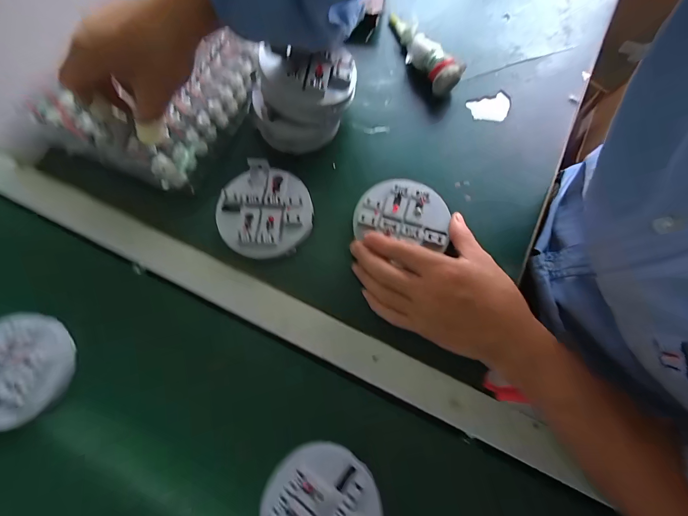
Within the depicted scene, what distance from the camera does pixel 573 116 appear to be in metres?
0.37

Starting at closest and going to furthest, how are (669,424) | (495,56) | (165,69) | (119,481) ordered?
(669,424) → (165,69) → (495,56) → (119,481)

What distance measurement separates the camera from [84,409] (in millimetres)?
504

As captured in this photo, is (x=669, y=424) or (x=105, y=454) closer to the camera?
(x=669, y=424)

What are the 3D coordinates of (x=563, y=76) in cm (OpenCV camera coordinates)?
(28.2, -23.3, 38.9)

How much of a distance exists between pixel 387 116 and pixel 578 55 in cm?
26.5

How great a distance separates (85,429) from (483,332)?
2.033 feet

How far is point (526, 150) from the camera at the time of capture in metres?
0.37

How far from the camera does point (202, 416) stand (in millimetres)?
527

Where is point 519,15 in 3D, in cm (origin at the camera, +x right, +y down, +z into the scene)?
(24.4, -33.6, 42.2)

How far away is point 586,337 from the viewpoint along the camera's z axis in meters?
0.30

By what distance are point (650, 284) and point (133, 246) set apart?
45.9 centimetres

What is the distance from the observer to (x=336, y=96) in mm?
323

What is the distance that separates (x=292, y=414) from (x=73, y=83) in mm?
519

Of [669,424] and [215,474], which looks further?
[215,474]

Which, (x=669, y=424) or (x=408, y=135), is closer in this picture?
(x=669, y=424)

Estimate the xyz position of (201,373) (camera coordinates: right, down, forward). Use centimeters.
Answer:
(-27.0, 22.0, 57.2)

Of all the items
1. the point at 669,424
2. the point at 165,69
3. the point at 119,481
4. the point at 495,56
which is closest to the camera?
the point at 669,424

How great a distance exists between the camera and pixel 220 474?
45.7 centimetres

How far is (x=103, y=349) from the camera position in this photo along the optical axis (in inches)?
21.65

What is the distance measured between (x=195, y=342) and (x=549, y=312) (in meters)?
0.59

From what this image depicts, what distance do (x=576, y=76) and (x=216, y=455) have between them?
74.9 centimetres

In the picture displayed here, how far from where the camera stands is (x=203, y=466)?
46.9 cm
